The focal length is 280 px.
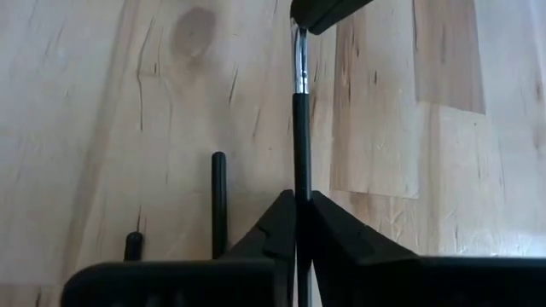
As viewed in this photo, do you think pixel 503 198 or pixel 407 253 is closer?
pixel 407 253

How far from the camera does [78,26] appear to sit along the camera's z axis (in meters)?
0.11

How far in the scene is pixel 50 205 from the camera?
9.3 cm

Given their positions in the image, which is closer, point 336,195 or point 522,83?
point 336,195

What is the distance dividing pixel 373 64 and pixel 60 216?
14.5 cm

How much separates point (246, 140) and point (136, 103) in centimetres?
4.5

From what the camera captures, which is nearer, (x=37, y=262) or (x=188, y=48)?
(x=37, y=262)

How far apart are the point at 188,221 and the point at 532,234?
0.17 m

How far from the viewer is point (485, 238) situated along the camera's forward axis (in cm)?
13.1

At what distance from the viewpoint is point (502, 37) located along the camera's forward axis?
0.537ft

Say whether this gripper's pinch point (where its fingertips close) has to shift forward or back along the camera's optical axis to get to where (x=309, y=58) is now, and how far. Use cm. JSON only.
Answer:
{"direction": "forward", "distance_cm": 2.0}

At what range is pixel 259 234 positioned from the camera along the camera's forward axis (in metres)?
0.07

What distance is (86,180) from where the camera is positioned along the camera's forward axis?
0.318 feet

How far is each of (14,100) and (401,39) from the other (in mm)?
171

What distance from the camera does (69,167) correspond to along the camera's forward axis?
0.10m

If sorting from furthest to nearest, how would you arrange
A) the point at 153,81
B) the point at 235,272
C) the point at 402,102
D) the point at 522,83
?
1. the point at 522,83
2. the point at 402,102
3. the point at 153,81
4. the point at 235,272

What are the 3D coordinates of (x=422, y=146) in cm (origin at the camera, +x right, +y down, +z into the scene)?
(7.1, -0.4, 13.4)

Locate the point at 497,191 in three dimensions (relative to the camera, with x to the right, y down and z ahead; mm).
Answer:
(111, 19, 138)

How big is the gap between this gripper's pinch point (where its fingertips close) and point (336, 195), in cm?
1.7

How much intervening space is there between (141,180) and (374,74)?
0.376 feet

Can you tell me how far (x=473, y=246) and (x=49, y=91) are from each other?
0.19 meters

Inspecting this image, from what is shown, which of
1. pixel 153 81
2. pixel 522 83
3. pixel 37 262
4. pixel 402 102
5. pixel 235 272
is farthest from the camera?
pixel 522 83

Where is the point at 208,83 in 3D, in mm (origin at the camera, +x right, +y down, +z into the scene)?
(-29, -29, 115)

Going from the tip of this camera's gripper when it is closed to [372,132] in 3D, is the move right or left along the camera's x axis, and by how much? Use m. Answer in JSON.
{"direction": "right", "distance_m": 0.034}

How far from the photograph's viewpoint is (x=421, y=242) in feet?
0.40

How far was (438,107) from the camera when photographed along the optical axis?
0.14 meters

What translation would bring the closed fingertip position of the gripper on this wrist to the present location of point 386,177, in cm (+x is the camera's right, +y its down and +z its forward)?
(3.9, -0.8, 1.6)
